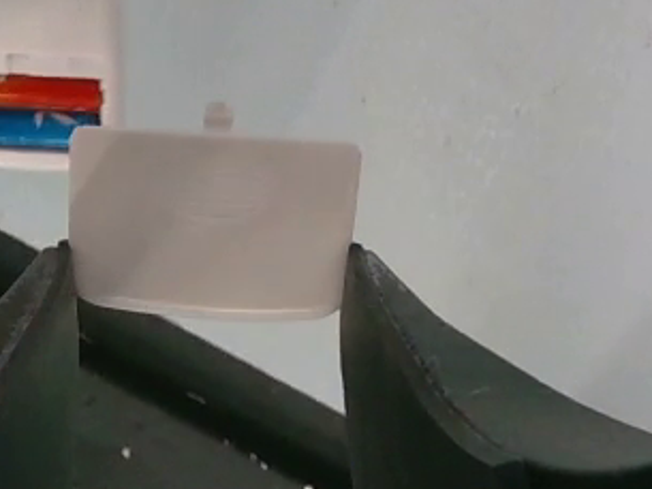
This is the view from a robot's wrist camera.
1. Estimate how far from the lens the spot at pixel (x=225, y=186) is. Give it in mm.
139mm
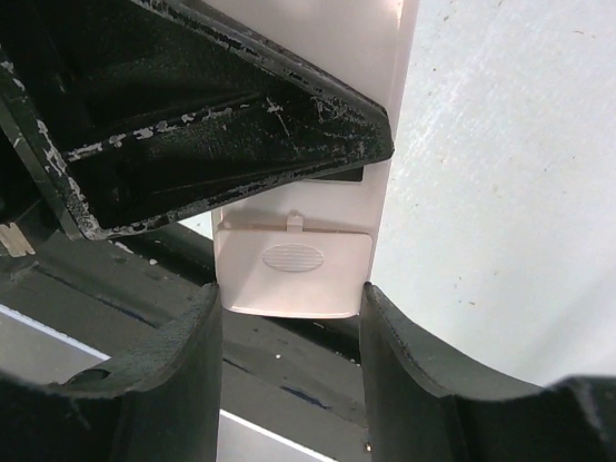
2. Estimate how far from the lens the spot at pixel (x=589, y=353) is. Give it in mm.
333mm
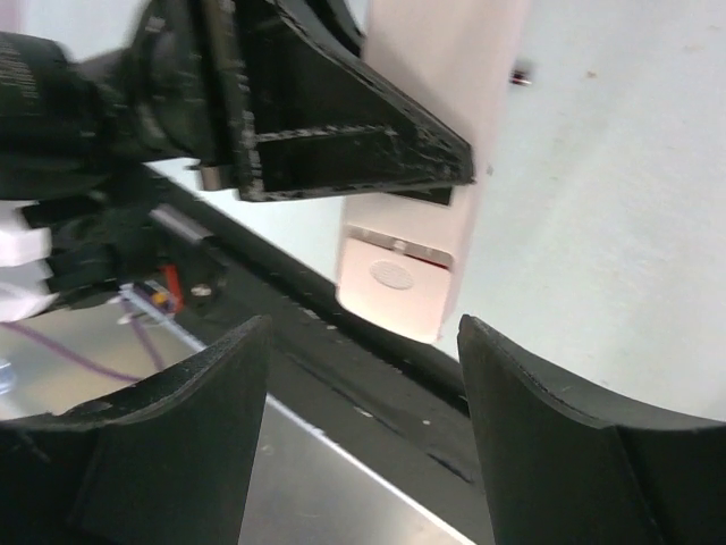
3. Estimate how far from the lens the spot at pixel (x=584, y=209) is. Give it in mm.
332mm
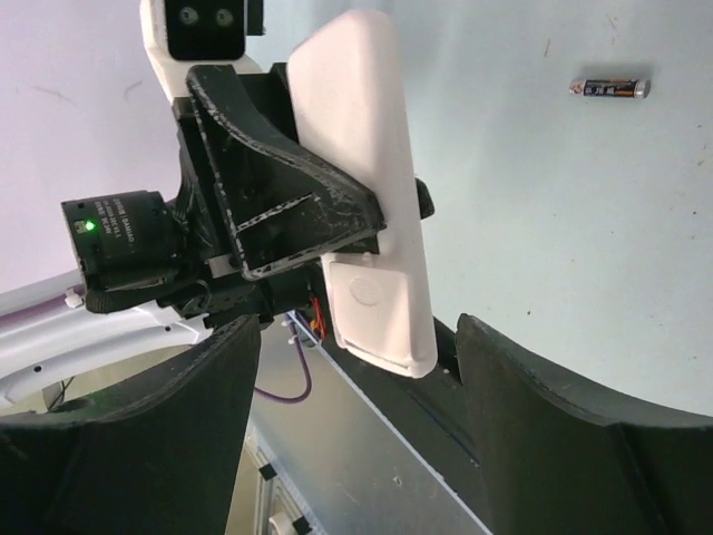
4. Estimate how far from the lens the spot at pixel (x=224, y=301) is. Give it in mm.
331mm
